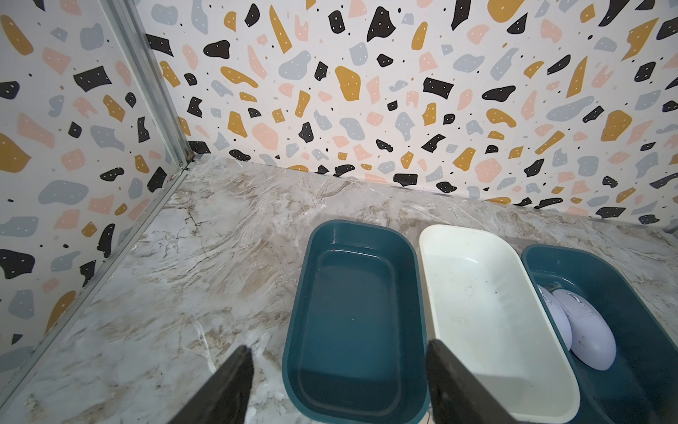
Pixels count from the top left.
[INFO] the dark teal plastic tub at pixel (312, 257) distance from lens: 353mm
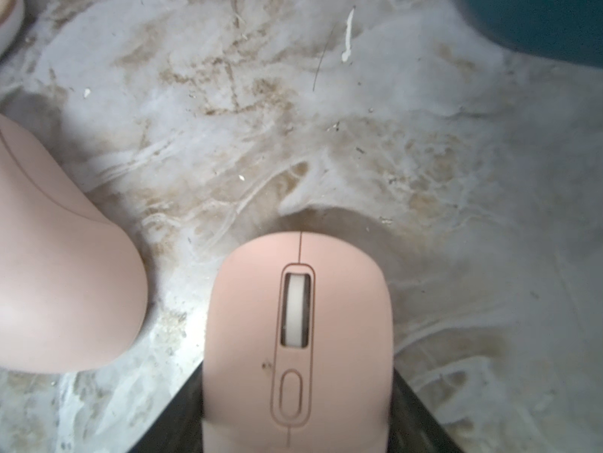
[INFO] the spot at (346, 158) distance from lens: 98mm
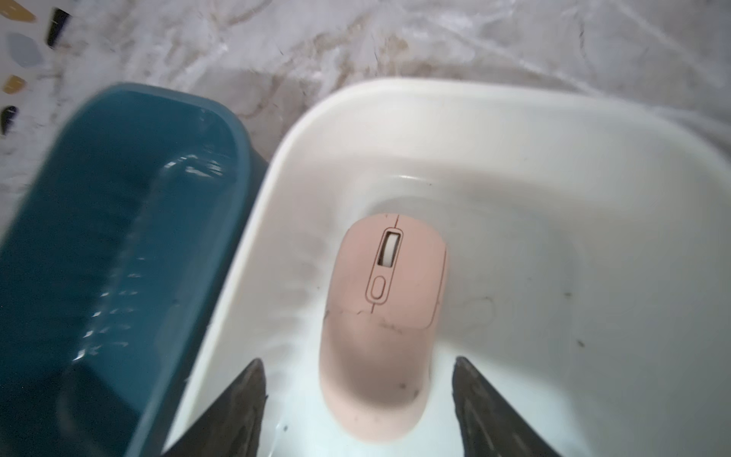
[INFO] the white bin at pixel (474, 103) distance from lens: 101mm
